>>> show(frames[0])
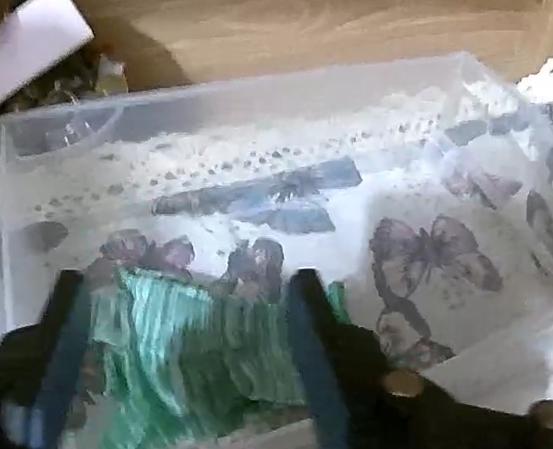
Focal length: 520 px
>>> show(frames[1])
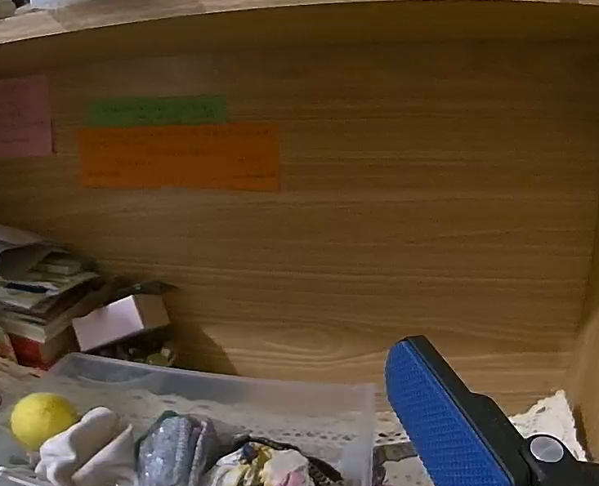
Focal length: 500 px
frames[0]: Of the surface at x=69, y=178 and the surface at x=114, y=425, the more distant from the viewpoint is the surface at x=69, y=178.
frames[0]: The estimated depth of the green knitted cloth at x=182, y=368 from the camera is 18.4 cm.
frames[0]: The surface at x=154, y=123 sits 24.0 cm from the camera.
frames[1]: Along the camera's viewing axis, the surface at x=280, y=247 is 48.8 cm out.
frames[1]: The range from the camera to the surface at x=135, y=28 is 25.5 cm.
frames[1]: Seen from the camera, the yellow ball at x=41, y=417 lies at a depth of 30.2 cm.
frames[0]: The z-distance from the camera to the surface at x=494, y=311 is 25.4 cm.
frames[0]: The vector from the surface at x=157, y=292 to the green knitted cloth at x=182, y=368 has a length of 3.5 cm.
